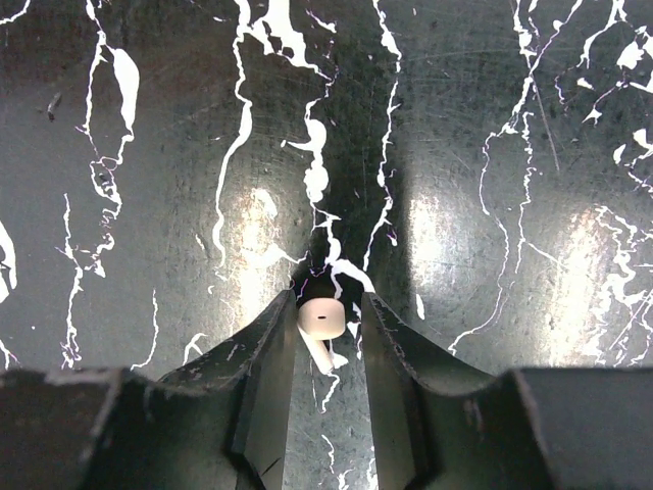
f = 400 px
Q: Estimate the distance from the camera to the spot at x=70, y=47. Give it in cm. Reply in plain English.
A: The distance between the lens and the spot at x=70, y=47 is 13.9 centimetres.
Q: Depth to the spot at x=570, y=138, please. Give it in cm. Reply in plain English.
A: The photo places the spot at x=570, y=138 at a depth of 13.5 centimetres.
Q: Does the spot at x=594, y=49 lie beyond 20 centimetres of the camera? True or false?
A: False.
